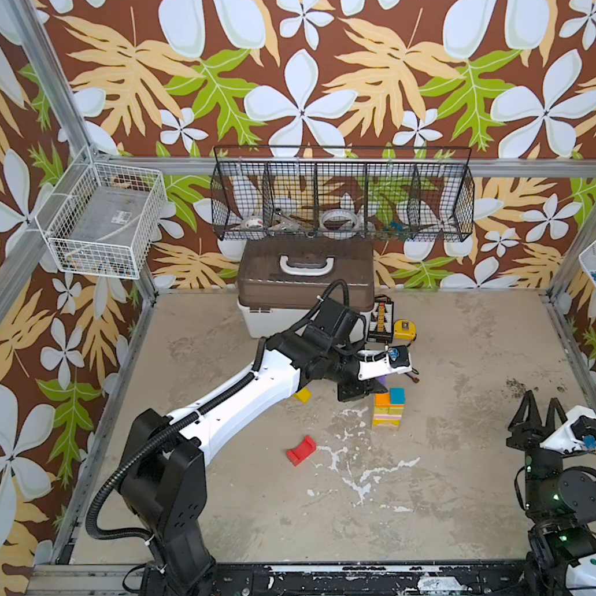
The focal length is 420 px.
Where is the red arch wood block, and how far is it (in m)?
(297, 456), 0.898 m
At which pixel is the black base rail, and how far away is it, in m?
(258, 587), 0.767 m
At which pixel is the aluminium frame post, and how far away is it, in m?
(566, 271), 1.194 m
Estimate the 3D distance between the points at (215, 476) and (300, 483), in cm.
18.2
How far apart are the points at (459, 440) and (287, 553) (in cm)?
43.4
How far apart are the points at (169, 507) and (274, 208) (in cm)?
74.4
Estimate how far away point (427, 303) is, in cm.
120.9
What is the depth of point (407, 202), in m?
1.004
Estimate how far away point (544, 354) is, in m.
1.097
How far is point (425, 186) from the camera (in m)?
0.974
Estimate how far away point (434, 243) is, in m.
1.141
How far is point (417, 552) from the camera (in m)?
0.801
